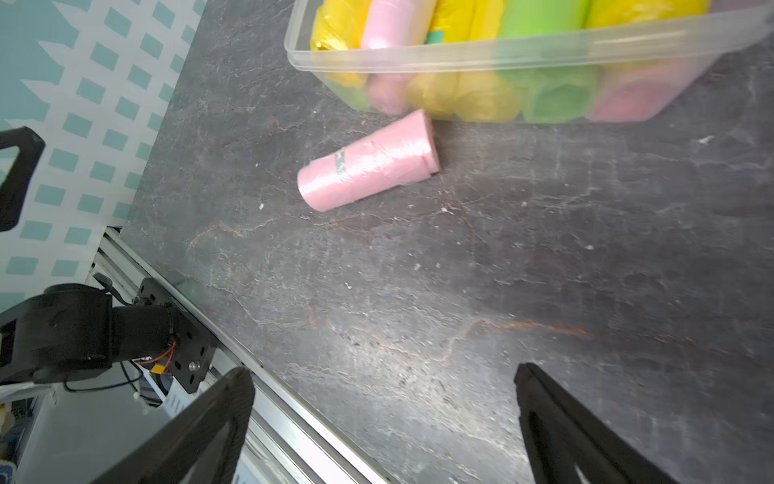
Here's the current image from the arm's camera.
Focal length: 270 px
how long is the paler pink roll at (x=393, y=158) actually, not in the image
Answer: around 13.2 cm
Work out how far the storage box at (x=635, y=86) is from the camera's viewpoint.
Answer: around 16.5 cm
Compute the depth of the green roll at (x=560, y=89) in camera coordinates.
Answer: around 18.1 cm
